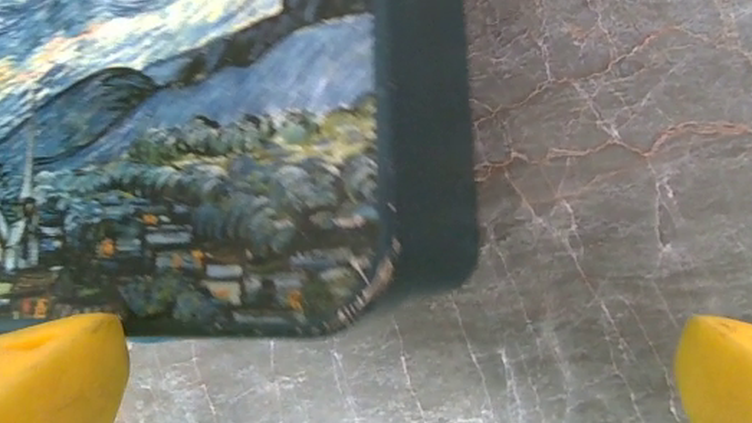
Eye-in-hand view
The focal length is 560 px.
The horizontal and vertical correction to target the box at (203, 120) is 3.4 centimetres left and 3.2 centimetres up.
Looking down the gripper's axis, the fingertips are behind the box at (203, 120) by 1.8 centimetres.
